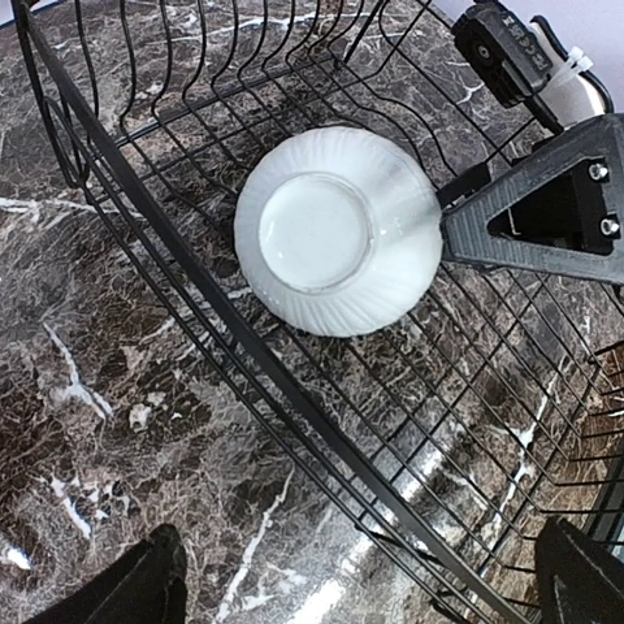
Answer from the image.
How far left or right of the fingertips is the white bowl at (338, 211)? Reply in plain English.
Roughly 9 mm to the left for the white bowl.
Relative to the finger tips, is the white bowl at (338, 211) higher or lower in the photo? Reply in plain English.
The white bowl at (338, 211) is higher in the photo.
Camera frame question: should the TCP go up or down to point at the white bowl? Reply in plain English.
Up, in the camera frame.
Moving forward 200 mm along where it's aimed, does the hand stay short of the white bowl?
no
